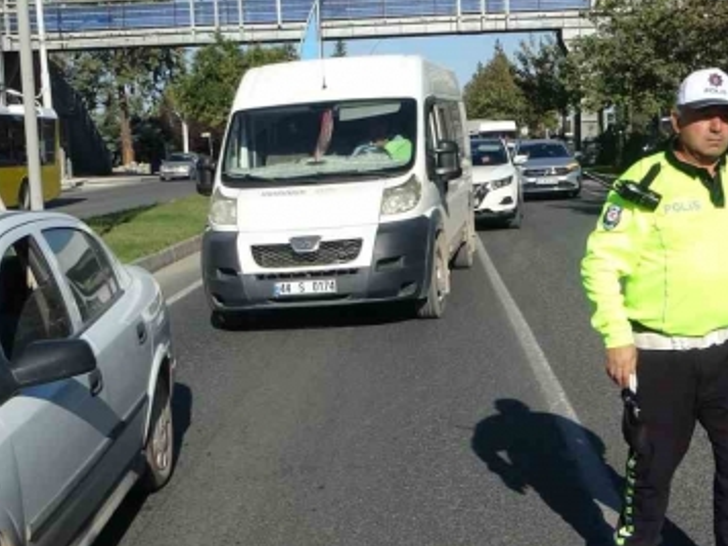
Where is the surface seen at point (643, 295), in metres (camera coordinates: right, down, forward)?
(0.92, 0.07, 4.26)

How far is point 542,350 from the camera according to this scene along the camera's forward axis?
988 cm

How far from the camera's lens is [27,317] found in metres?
4.89

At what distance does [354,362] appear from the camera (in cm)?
978

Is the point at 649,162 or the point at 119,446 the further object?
the point at 119,446

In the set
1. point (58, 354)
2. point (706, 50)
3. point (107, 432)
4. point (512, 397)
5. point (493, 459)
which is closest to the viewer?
point (58, 354)

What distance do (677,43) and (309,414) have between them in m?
29.5

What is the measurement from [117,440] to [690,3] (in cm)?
3082

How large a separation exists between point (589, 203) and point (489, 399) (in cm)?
2254

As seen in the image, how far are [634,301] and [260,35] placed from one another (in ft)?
143

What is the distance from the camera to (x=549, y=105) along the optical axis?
64.3 m

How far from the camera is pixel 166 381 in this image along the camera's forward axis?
257 inches

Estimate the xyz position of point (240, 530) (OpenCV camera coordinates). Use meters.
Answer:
(-0.53, 1.11, 5.63)

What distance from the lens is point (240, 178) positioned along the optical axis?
463 inches

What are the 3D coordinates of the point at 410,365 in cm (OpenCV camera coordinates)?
(34, 68, 957)

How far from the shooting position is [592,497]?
5.87 meters

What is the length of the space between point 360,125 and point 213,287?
2109 mm

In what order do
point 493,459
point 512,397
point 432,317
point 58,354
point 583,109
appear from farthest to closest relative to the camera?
point 583,109, point 432,317, point 512,397, point 493,459, point 58,354

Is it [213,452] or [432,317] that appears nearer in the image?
[213,452]

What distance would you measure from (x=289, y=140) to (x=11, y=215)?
22.1 feet

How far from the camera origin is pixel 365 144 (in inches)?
471

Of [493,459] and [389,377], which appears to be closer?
[493,459]

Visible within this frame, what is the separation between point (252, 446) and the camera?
718 centimetres
